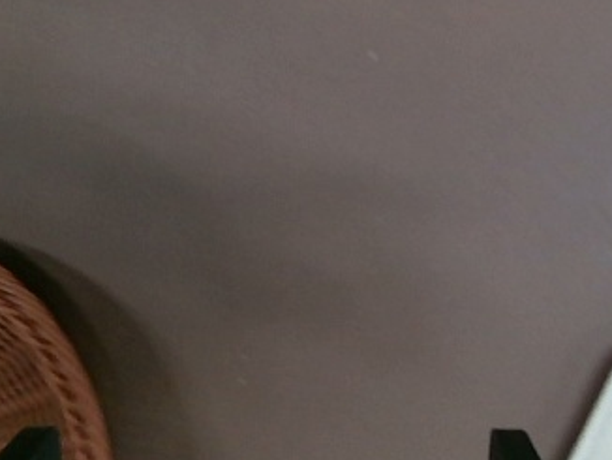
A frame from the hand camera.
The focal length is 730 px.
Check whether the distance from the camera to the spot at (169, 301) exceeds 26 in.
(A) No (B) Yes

A

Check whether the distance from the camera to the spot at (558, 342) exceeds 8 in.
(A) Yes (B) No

A

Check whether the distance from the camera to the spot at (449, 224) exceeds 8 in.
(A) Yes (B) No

A

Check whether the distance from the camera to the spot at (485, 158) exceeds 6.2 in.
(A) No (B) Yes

B

